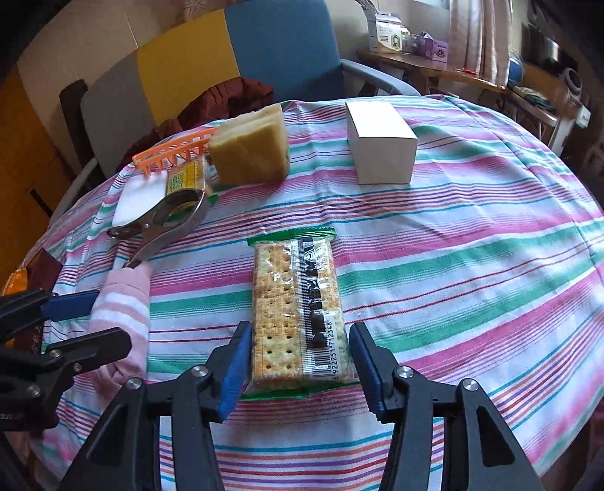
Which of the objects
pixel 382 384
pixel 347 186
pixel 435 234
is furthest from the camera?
pixel 347 186

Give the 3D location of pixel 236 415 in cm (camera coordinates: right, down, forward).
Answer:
(-3.6, 8.4, 10.6)

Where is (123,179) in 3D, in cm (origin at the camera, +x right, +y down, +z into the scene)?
(-30.5, -14.6, 29.1)

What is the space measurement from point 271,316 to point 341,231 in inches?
3.44

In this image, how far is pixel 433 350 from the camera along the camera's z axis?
110 millimetres

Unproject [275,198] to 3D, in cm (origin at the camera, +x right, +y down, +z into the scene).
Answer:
(-2.3, -5.8, 19.7)

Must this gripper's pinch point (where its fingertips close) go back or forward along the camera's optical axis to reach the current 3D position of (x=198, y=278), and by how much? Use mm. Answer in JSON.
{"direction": "forward", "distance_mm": 34}

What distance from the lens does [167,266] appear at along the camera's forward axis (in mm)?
174

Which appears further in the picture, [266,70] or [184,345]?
[266,70]

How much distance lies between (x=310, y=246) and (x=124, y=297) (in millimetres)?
134

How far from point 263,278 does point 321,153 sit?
169 mm

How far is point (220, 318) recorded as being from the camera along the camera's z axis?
0.14 m

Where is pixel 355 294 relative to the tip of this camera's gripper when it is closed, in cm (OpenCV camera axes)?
(3.2, -1.8, 0.9)

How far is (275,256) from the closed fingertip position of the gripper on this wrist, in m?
0.04

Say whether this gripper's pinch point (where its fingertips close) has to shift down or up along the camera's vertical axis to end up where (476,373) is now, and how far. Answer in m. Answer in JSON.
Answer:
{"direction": "down", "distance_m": 0.027}

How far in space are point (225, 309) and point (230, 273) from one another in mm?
28

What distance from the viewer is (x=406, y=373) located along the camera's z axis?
0.07m

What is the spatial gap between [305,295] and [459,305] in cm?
9.8

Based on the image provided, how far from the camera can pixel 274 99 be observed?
68.8 cm

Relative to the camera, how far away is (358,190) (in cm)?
19.1

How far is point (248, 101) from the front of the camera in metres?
0.62

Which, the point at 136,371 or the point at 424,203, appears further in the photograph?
the point at 424,203

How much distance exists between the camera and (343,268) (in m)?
0.15

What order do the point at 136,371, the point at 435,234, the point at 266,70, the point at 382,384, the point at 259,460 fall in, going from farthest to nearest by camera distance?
the point at 266,70 > the point at 435,234 > the point at 136,371 > the point at 259,460 > the point at 382,384

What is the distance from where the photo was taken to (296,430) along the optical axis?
98 mm

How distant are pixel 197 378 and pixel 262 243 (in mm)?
91

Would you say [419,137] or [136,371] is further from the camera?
[419,137]
